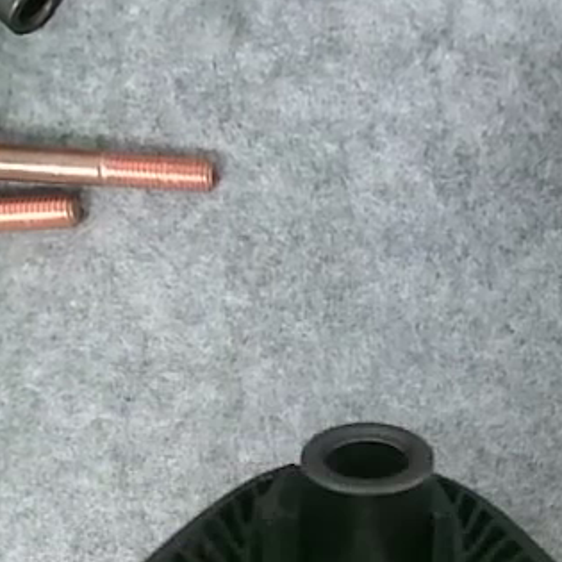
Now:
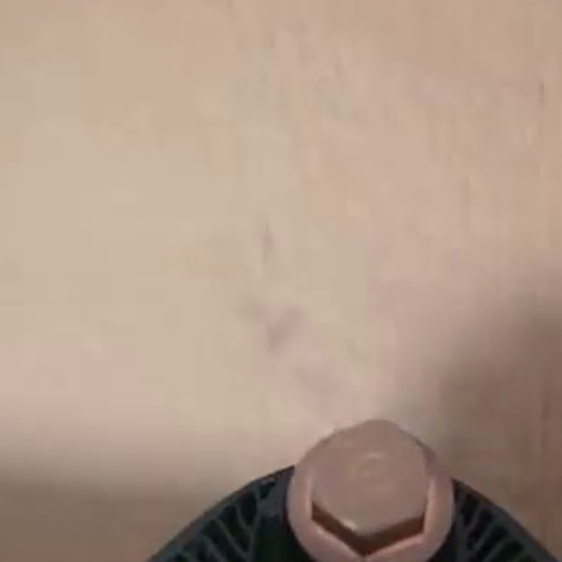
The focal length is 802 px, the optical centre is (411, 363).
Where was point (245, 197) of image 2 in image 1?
out of view
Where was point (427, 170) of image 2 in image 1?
out of view
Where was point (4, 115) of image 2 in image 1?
out of view
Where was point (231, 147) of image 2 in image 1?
out of view
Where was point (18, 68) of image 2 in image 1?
out of view
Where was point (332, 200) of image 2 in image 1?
out of view
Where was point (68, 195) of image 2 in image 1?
out of view
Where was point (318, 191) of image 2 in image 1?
out of view
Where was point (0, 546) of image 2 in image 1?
out of view
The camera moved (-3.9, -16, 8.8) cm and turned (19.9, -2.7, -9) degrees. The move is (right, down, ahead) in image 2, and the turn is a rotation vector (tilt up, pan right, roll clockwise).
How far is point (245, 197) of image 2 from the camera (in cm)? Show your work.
Match in image 1: out of view, so can't triangulate
Depth ≈ 18.7 cm
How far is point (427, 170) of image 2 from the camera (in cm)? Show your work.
Match in image 1: out of view, so can't triangulate
Depth ≈ 18.7 cm
